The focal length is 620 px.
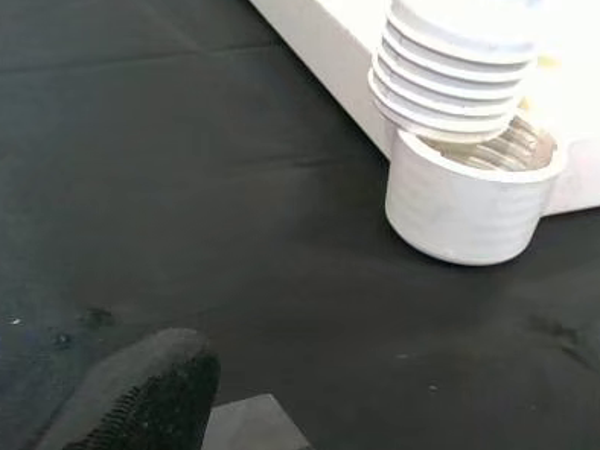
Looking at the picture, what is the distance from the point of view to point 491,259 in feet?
0.699

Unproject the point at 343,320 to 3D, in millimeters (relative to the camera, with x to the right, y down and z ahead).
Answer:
(14, 31, 197)

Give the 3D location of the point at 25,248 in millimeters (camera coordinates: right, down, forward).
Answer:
(-89, 8, 212)

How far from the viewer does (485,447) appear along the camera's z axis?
161 millimetres

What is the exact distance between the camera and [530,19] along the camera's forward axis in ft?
0.550

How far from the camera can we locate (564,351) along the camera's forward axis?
0.191m

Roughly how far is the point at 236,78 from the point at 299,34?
0.126 feet

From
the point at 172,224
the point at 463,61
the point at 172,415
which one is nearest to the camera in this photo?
the point at 172,415

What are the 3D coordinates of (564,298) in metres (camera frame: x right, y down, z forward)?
(0.094, 0.026, 0.210)

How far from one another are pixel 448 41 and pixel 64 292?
135 mm

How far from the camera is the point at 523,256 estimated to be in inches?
8.90

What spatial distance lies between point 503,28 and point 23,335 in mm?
156

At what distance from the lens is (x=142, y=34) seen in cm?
36.2

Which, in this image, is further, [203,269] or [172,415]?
[203,269]

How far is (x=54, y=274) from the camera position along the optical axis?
0.667ft

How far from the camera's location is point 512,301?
0.679ft

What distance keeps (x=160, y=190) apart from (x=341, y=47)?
0.334 feet

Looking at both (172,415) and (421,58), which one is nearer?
(172,415)

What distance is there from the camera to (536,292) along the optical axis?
211 millimetres

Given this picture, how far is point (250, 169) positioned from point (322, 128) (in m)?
0.047

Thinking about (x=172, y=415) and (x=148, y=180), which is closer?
(x=172, y=415)

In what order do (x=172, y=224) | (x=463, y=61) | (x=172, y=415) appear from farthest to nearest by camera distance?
(x=172, y=224), (x=463, y=61), (x=172, y=415)

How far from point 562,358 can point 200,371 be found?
14.0 centimetres
